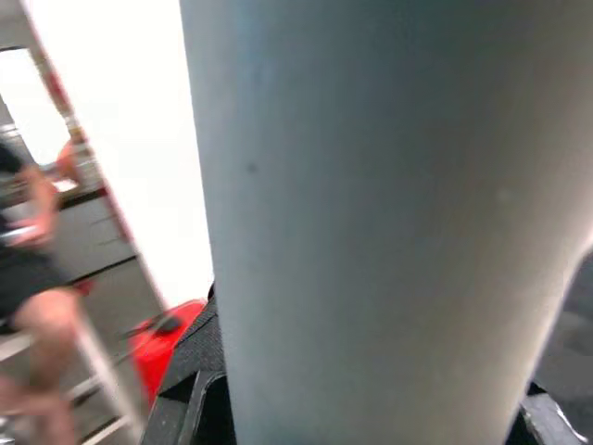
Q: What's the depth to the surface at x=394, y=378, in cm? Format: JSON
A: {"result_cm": 5.0}
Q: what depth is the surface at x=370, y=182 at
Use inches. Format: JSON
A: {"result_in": 1.6}
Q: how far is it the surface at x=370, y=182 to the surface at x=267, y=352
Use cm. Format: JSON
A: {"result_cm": 2.9}
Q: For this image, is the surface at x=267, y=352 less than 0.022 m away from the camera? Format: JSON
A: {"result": false}
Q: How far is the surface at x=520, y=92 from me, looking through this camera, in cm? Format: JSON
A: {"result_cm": 3.8}
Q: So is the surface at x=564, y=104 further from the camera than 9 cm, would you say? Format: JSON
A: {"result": false}
